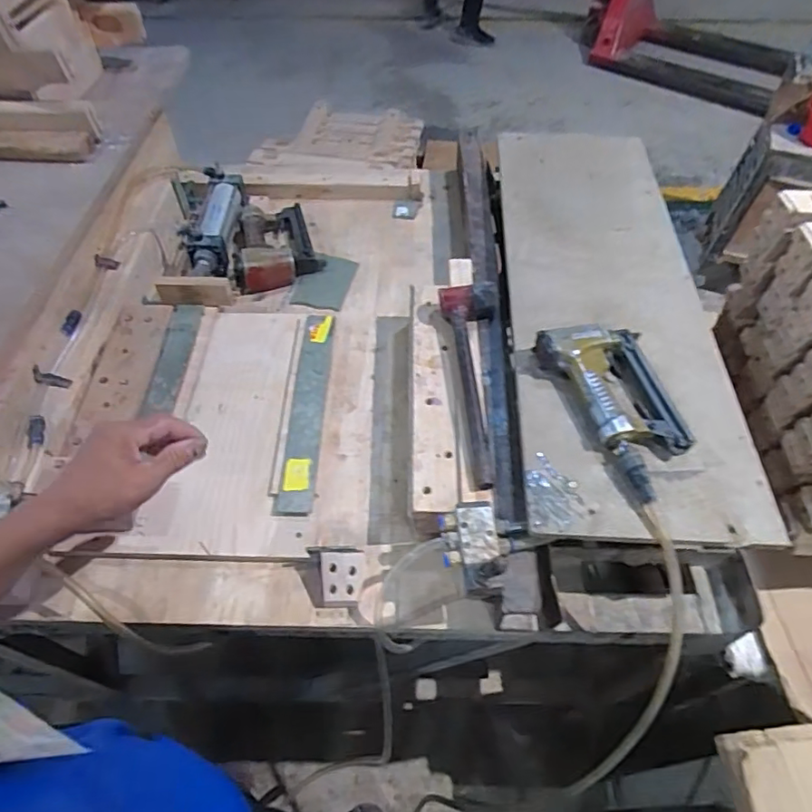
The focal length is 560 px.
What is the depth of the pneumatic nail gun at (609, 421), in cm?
68.7
